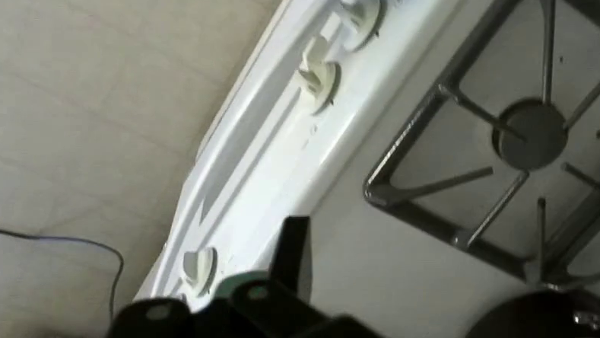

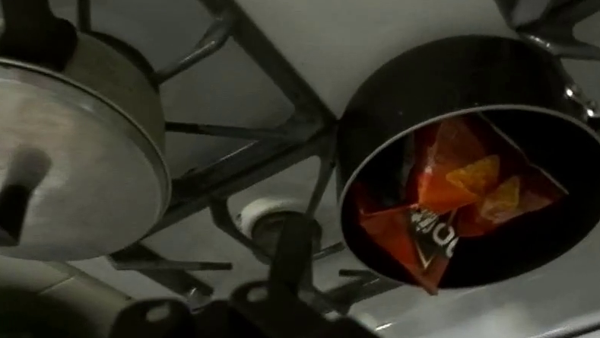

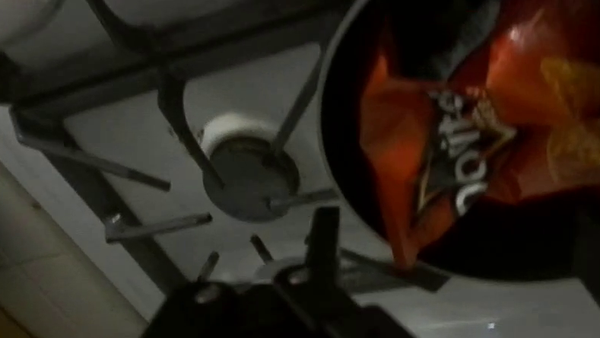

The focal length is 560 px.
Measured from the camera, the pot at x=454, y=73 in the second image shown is 0.33 m away.
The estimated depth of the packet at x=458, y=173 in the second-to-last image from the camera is 0.34 m.
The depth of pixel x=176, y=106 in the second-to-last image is 0.43 m.
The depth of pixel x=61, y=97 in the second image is 0.29 m.
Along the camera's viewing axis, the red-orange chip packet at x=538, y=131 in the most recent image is 0.22 m out.
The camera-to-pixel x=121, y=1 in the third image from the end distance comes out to 1.32 m.
